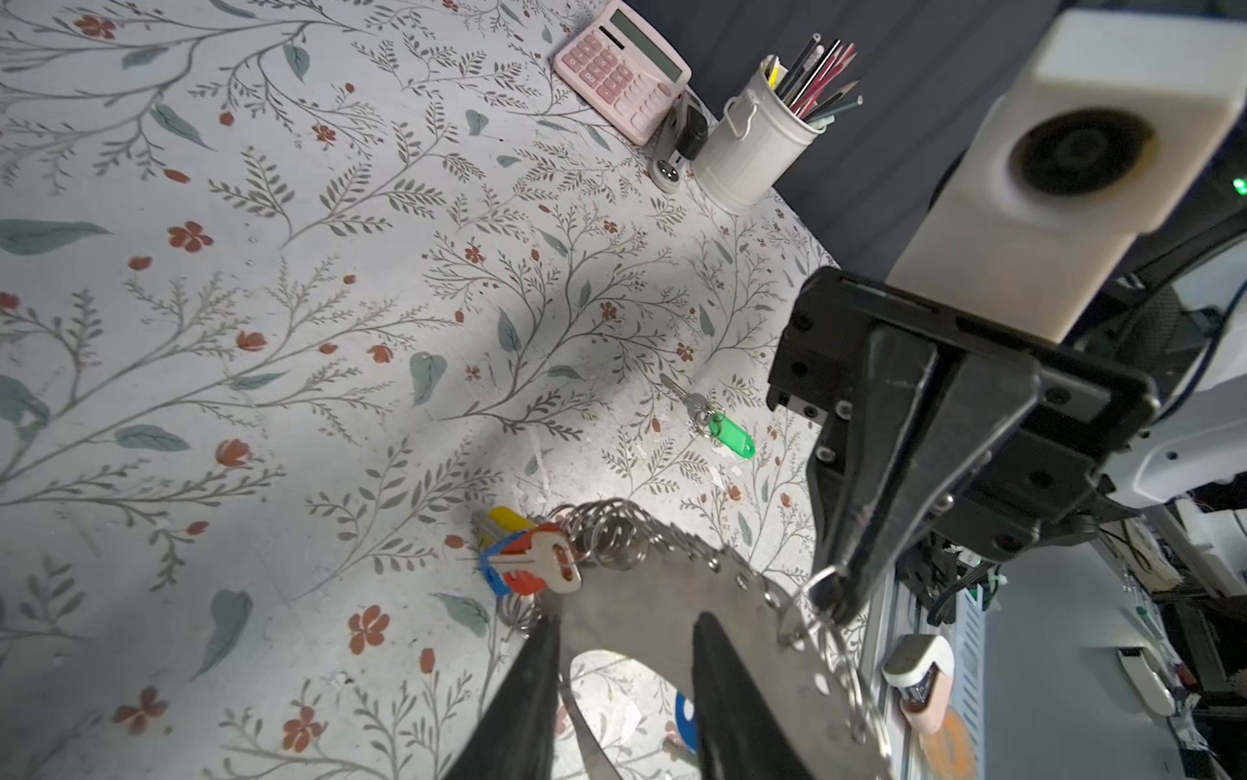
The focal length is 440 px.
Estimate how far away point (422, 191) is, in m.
0.304
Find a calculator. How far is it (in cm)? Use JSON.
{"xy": [617, 63], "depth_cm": 48.5}
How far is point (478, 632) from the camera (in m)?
0.213
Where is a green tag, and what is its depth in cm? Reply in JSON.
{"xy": [725, 429], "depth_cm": 36.0}
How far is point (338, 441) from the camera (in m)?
0.216
